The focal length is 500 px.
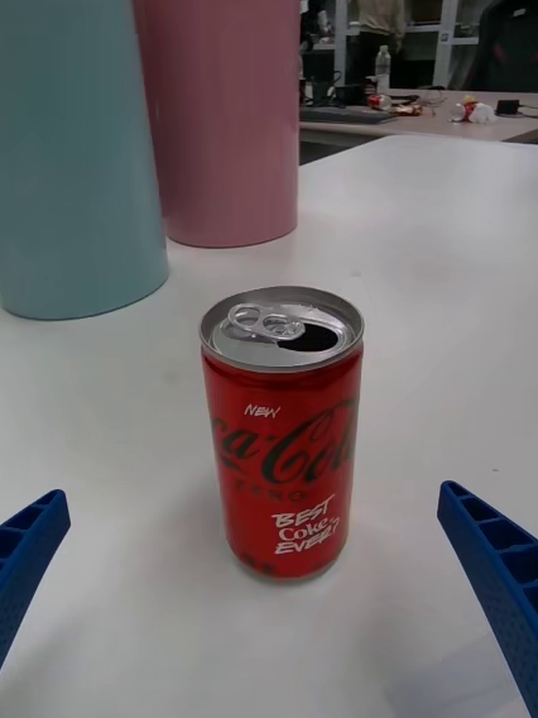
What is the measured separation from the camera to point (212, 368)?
0.491 ft

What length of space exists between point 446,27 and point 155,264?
6982 millimetres

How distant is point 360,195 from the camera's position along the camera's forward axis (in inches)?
25.02

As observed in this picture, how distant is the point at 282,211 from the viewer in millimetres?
505

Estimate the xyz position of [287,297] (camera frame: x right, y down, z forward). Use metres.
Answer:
(0.006, -0.021, 0.173)

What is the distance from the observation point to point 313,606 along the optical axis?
184 mm

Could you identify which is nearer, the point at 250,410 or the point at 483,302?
the point at 250,410

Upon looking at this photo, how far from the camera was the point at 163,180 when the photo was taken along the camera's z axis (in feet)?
1.583

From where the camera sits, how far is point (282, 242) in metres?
0.508

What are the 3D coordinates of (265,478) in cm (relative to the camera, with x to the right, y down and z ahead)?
(-0.1, 3.9, 16.1)

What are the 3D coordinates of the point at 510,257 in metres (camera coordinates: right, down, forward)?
(0.220, -0.092, 0.453)

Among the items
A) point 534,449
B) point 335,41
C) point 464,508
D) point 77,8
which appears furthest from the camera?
point 335,41

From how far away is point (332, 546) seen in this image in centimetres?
18.9

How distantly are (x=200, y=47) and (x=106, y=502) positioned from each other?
0.362 meters

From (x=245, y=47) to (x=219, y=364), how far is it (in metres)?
0.364

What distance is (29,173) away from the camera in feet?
1.058

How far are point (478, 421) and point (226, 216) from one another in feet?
1.024

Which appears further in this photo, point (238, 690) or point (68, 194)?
point (68, 194)

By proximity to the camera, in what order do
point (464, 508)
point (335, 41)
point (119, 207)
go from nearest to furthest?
point (464, 508) → point (119, 207) → point (335, 41)

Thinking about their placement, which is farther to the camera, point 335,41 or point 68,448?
point 335,41

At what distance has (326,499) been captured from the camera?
171 mm

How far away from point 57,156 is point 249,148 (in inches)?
7.30

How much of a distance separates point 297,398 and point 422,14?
24.509 ft
